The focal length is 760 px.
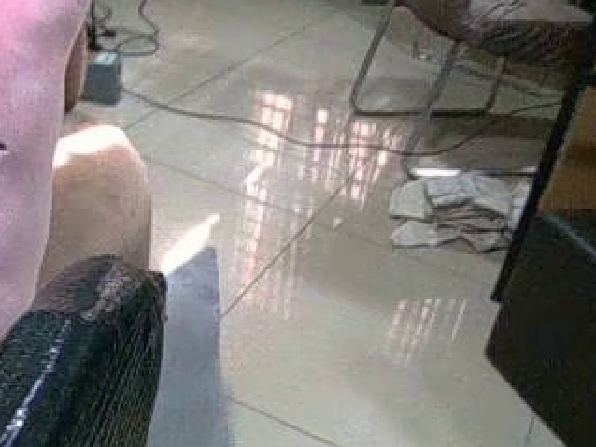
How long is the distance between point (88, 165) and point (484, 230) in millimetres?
868

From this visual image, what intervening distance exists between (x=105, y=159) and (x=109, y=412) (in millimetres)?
894

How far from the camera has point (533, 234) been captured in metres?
1.112

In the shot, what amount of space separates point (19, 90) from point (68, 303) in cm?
15.6

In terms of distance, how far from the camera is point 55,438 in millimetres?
65

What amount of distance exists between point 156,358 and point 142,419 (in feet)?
0.034

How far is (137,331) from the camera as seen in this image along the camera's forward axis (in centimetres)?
8.7

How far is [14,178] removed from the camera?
0.222 m

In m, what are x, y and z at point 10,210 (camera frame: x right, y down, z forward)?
(-0.082, -0.004, 0.221)

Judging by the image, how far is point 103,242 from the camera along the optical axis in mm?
828

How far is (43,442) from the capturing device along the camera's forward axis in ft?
0.208

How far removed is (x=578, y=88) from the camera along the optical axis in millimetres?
1186

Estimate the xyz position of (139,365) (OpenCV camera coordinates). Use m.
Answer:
(-0.018, 0.016, 0.089)

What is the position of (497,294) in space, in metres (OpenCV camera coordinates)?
(0.368, 0.132, 1.389)

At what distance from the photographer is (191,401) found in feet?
2.441

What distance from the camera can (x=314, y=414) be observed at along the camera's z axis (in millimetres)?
1103
